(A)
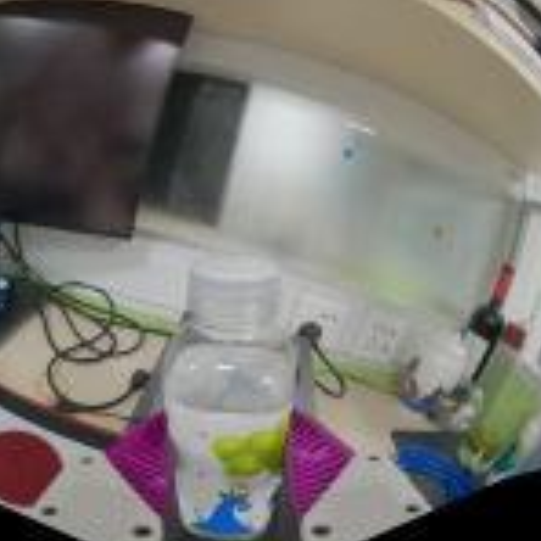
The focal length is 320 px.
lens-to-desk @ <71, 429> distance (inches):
9.6
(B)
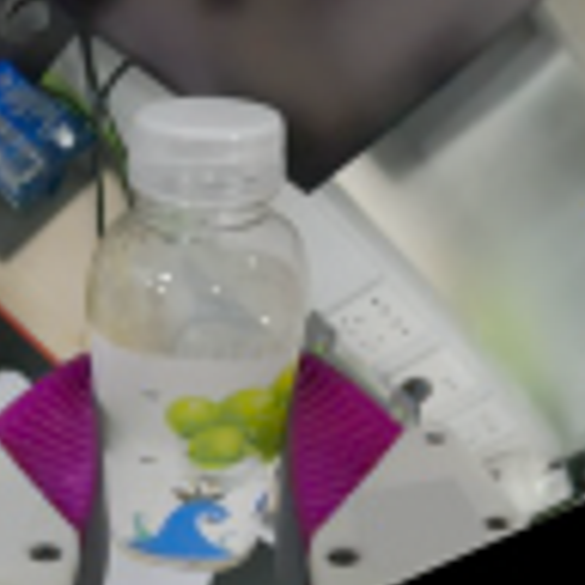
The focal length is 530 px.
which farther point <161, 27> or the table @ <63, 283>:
table @ <63, 283>
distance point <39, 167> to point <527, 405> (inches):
25.6
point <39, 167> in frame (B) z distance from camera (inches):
14.6
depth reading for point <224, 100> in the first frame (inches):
16.2
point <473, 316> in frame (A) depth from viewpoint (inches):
19.0
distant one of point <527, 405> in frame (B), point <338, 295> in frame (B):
point <527, 405> in frame (B)
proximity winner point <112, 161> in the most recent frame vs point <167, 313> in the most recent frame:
point <167, 313> in the most recent frame
